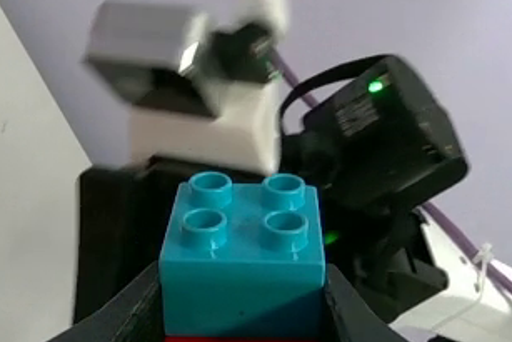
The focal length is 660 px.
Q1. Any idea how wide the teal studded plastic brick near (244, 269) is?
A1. 3 centimeters

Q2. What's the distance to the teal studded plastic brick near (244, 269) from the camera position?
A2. 12 centimeters

